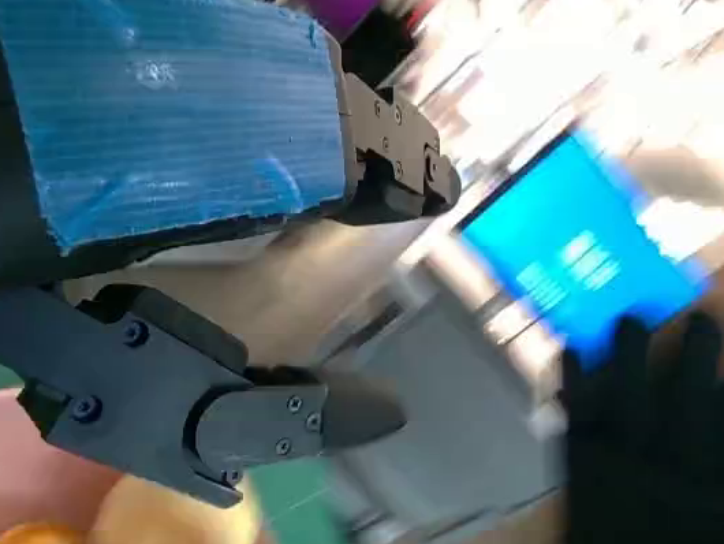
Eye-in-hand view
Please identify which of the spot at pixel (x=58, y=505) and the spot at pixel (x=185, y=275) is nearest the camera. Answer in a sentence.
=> The spot at pixel (x=58, y=505) is closer.
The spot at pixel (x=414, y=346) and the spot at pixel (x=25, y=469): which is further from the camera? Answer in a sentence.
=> The spot at pixel (x=414, y=346) is farther.
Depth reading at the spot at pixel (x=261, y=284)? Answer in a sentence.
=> The camera is 1.91 meters from the spot at pixel (x=261, y=284).
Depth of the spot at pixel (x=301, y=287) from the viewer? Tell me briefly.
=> Looks like 2.13 meters.
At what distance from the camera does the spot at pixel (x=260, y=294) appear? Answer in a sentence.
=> The depth is 1.85 meters.
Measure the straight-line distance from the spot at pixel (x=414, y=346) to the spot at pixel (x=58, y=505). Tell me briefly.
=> Around 0.84 meters.
